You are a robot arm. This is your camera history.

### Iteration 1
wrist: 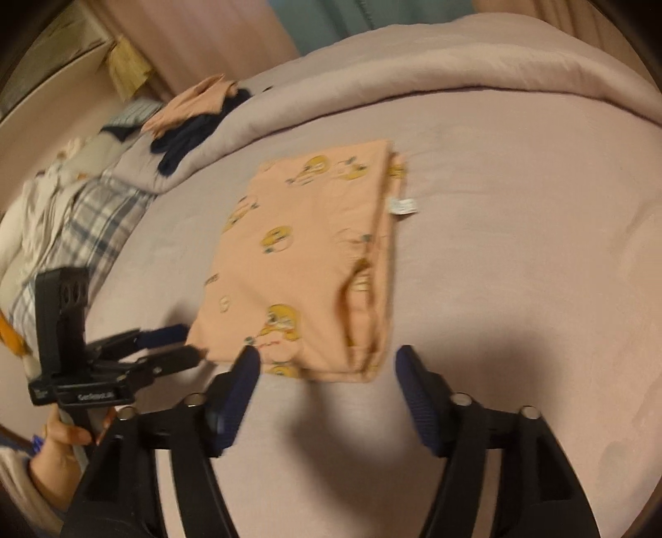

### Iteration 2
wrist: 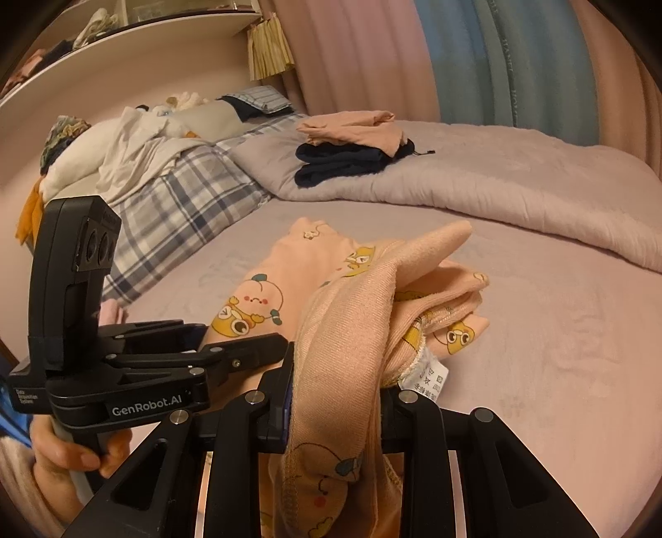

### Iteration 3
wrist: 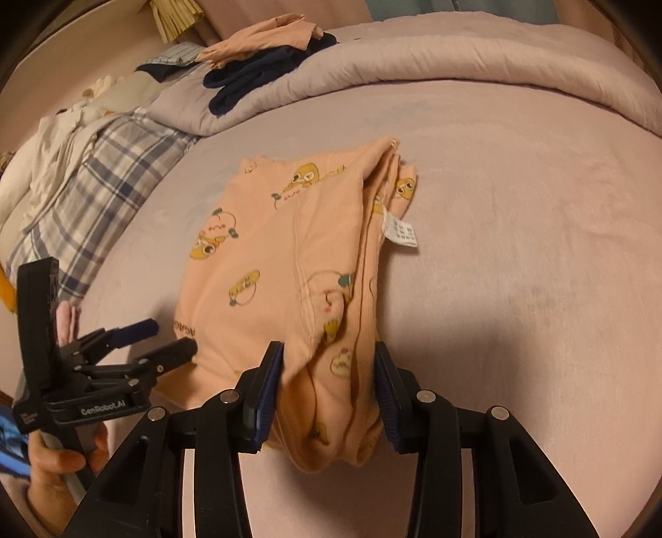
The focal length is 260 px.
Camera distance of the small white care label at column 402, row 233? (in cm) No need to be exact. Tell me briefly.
I'd say 14 cm.
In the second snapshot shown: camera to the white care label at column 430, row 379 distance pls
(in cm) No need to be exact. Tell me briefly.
12 cm, roughly.
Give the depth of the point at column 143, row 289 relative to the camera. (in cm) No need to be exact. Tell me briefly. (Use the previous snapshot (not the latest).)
Close to 51 cm.
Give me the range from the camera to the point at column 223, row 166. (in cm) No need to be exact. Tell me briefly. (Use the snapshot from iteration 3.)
Its depth is about 36 cm.
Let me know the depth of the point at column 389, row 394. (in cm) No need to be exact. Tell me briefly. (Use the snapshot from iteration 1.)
I'd estimate 12 cm.
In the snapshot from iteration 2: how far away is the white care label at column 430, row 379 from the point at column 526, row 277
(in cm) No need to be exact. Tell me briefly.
Just about 28 cm.
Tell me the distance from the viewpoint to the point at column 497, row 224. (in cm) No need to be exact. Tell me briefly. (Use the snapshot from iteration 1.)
I'd estimate 14 cm.
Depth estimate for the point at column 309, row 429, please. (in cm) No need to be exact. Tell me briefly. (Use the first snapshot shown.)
I'd say 12 cm.
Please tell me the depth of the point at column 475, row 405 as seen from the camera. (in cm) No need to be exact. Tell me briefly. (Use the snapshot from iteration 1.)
7 cm from the camera.
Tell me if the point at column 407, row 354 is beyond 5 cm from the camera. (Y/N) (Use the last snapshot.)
Y
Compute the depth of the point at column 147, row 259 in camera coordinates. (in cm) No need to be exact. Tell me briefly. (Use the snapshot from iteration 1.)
It's 39 cm away.
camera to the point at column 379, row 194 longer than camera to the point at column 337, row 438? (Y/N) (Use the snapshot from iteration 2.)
Y
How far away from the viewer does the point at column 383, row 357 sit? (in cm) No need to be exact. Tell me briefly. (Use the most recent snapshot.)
It's 9 cm away.
